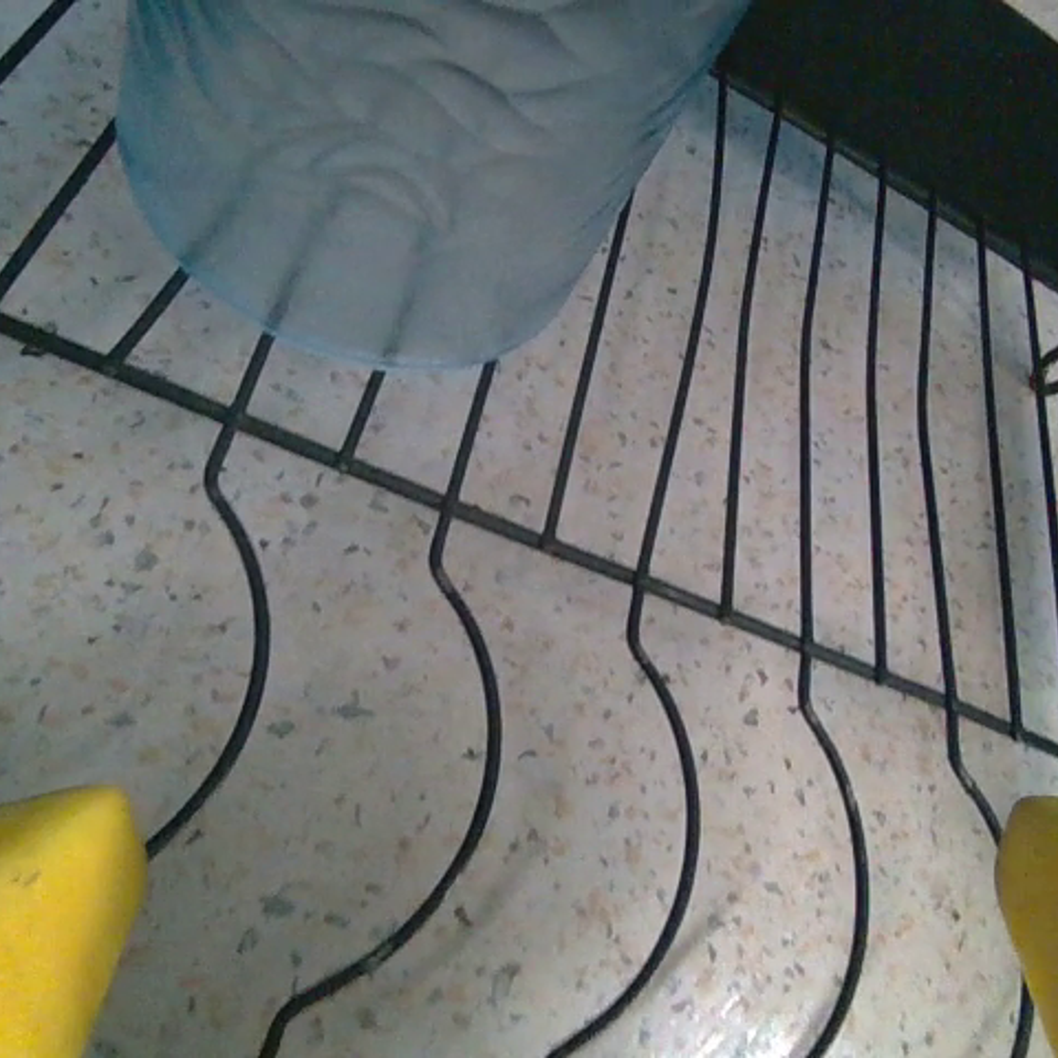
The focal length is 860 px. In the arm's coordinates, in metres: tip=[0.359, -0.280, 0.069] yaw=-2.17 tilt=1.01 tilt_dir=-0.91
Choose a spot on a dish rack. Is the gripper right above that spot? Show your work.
Dish rack: at (986, 159)
Where the gripper would land: (417, 879)
Error right in the picture ≈ 0.155 m
Error up in the picture ≈ 0.211 m
Picture right, in the arm's axes = (cos(yaw), sin(yaw)) = (cos(-2.17), sin(-2.17)) = (-0.564, -0.826)
Picture up, in the arm's axes = (-sin(yaw), cos(yaw)) = (0.826, -0.564)
Move = error right × picture right + error up × picture up = 0.155 × (-0.564, -0.826) + 0.211 × (0.826, -0.564) = (0.087, -0.247) m
New position = tip + move = (0.359, -0.280) + (0.087, -0.247) = (0.446, -0.527) m
Length of the move = √(0.087² + (-0.247)²) = 0.262 m
Lined up (within 0.02 m)? 0.262 ≥ 0.02, so no
